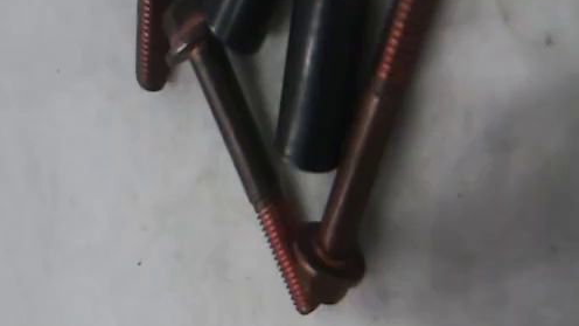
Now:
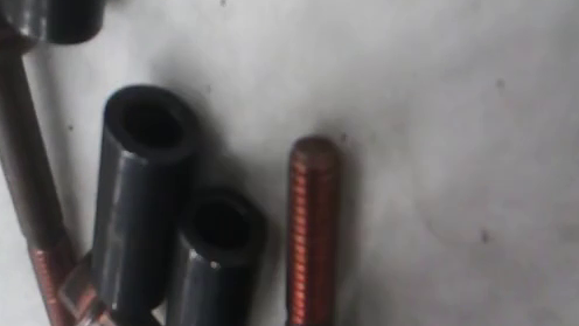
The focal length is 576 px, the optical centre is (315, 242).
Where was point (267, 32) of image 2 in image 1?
out of view
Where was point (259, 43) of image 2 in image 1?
out of view
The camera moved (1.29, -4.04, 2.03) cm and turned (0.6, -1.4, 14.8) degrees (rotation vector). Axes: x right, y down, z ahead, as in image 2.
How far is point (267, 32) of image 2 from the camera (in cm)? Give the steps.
Same point in image 1: out of view, so can't triangulate
Depth ~ 7.8 cm
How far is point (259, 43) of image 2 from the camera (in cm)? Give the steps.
Same point in image 1: out of view, so can't triangulate
Depth ~ 8.0 cm
